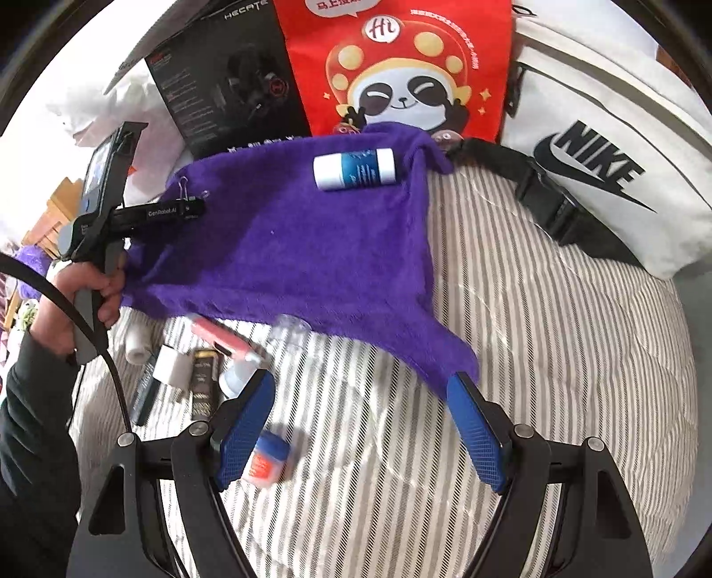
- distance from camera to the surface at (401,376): 17.1cm
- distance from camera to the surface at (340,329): 17.7cm
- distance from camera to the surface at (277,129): 29.8cm
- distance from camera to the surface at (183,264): 24.7cm
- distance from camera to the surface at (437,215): 23.5cm
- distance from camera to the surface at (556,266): 19.4cm
